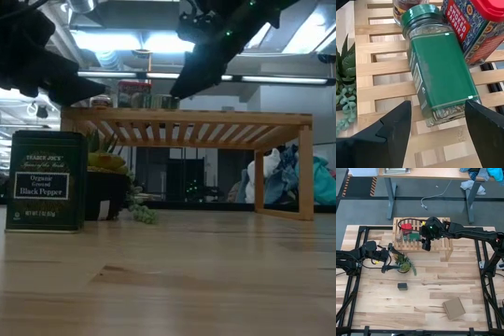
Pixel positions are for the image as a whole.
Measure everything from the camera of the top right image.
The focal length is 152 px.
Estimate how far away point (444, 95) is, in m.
0.110
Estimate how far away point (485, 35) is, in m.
0.115
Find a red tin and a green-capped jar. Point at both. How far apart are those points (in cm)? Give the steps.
Red tin: at (486, 28), depth ≈ 10.7 cm
Green-capped jar: at (438, 70), depth ≈ 11.7 cm
Gap across the image ≈ 4.4 cm
Depth gap = 11.7 − 10.7 = 1.0 cm
Distance = √(gap across the image² + depth gap²) = √(4.4² + 1.0²) = 4.5 cm
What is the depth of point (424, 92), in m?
0.113
